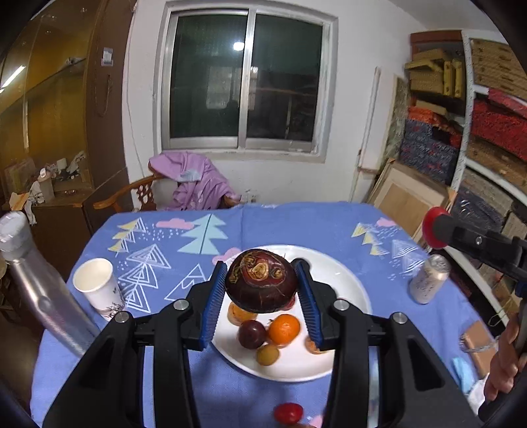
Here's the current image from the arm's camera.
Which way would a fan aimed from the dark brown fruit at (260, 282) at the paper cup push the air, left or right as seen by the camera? left
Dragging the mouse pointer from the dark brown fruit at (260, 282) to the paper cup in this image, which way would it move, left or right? left
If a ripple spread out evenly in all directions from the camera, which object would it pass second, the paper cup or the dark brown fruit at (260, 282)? the paper cup
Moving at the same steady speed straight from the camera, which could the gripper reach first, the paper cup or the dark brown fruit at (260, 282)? the dark brown fruit
